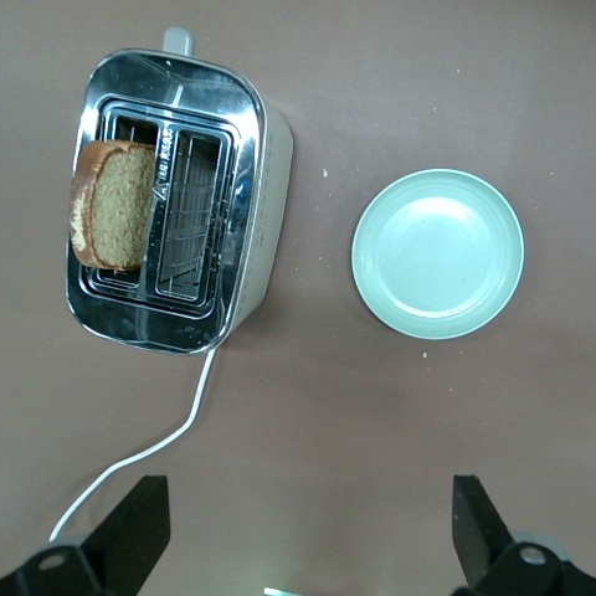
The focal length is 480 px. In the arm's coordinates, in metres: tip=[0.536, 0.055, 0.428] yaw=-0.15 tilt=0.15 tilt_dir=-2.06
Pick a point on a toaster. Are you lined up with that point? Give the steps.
Toaster: at (221, 142)
Going straight down, the gripper lands at: (352, 272)
Gap right in the image ~ -0.097 m
Gap up in the image ~ 0.138 m
Image right, in the arm's axes = (cos(yaw), sin(yaw)) = (cos(-0.15), sin(-0.15)) = (0.989, -0.149)
Image up, in the arm's axes = (-sin(yaw), cos(yaw)) = (0.149, 0.989)
Move = gap right * image right + gap up * image up = -0.097 * (0.989, -0.149) + 0.138 * (0.149, 0.989) = (-0.075, 0.151) m
Goal = tip + move = (0.536, 0.055) + (-0.075, 0.151) = (0.461, 0.206) m
Length of the move = sqrt((-0.075)**2 + 0.151**2) = 0.169 m
Lined up (within 0.02 m)? 0.169 >= 0.02, so no
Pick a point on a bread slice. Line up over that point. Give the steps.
Bread slice: at (113, 174)
Going straight down, the gripper lands at: (352, 272)
Gap right in the image ~ -0.175 m
Gap up in the image ~ 0.115 m
Image right, in the arm's axes = (cos(yaw), sin(yaw)) = (cos(-0.15), sin(-0.15)) = (0.989, -0.149)
Image up, in the arm's axes = (-sin(yaw), cos(yaw)) = (0.149, 0.989)
Move = gap right * image right + gap up * image up = -0.175 * (0.989, -0.149) + 0.115 * (0.149, 0.989) = (-0.156, 0.140) m
Goal = tip + move = (0.536, 0.055) + (-0.156, 0.140) = (0.380, 0.195) m
Length of the move = sqrt((-0.156)**2 + 0.140**2) = 0.210 m
Lined up already (within 0.02 m)? 0.210 >= 0.02, so no
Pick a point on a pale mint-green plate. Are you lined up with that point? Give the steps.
Pale mint-green plate: at (440, 239)
Going straight down, the gripper lands at: (352, 272)
Gap right in the image ~ 0.105 m
Gap up in the image ~ 0.040 m
Image right, in the arm's axes = (cos(yaw), sin(yaw)) = (cos(-0.15), sin(-0.15)) = (0.989, -0.149)
Image up, in the arm's axes = (-sin(yaw), cos(yaw)) = (0.149, 0.989)
Move = gap right * image right + gap up * image up = 0.105 * (0.989, -0.149) + 0.040 * (0.149, 0.989) = (0.110, 0.024) m
Goal = tip + move = (0.536, 0.055) + (0.110, 0.024) = (0.646, 0.079) m
Length of the move = sqrt(0.110**2 + 0.024**2) = 0.113 m
Lined up (within 0.02 m)? 0.113 >= 0.02, so no
